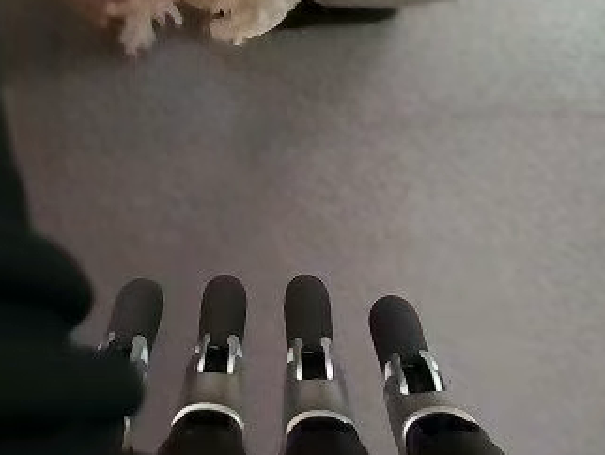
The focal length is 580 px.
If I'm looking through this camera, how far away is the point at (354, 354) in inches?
19.8

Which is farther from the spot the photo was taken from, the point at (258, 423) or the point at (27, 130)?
point at (258, 423)

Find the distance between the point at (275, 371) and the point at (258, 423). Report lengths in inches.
1.9

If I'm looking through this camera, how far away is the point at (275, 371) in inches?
19.8

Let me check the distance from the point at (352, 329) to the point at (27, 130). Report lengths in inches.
12.0

